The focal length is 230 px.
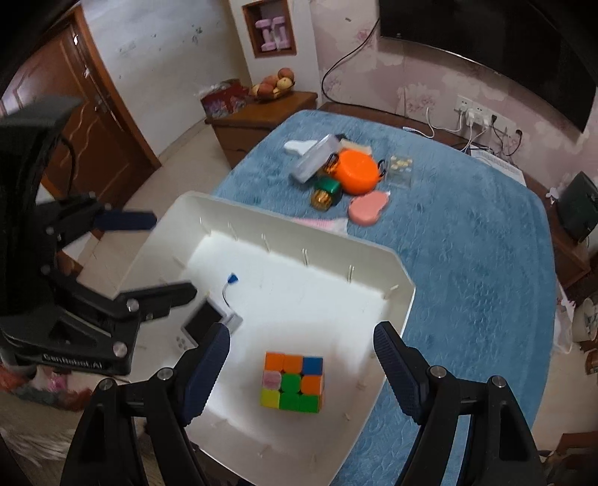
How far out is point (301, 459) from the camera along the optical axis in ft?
0.622

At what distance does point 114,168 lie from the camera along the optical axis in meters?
1.393

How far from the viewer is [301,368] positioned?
0.193m

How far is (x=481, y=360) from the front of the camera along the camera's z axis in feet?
0.678

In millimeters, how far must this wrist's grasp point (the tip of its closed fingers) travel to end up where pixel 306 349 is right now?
138

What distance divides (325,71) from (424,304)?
131.2 cm

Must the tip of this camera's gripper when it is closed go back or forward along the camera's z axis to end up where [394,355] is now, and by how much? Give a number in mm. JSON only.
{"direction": "back", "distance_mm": 42}

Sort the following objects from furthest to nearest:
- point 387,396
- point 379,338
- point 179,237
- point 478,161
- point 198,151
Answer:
point 198,151 → point 478,161 → point 179,237 → point 387,396 → point 379,338

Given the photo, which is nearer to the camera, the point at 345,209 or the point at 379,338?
the point at 379,338

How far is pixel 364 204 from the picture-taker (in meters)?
0.320

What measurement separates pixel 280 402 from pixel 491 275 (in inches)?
12.75

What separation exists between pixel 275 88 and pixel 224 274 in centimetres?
107.4

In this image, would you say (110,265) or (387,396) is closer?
(387,396)

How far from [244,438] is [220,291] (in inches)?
7.63

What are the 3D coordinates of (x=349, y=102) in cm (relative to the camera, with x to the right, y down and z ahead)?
(26.9, -92.6, 107.5)

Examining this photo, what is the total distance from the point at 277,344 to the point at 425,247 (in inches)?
9.33

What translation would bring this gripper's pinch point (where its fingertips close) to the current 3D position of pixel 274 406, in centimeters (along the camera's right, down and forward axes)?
(-2.6, 9.3, 5.1)

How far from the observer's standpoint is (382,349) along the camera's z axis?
10.1cm

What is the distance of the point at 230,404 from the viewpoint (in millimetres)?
230

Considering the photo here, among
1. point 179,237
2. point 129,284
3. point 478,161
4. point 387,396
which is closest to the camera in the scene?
point 387,396

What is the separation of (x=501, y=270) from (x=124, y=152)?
2418 mm

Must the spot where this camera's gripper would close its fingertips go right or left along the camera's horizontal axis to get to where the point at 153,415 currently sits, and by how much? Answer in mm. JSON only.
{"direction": "left", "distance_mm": 48}

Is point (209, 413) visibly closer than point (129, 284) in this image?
Yes

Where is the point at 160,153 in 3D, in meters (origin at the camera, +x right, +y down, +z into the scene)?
(-1.334, -1.044, 1.691)

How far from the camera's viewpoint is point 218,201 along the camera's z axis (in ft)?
0.885

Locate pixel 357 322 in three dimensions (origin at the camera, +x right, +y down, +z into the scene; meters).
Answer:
(0.064, 0.068, 0.259)

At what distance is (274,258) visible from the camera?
31.3 centimetres
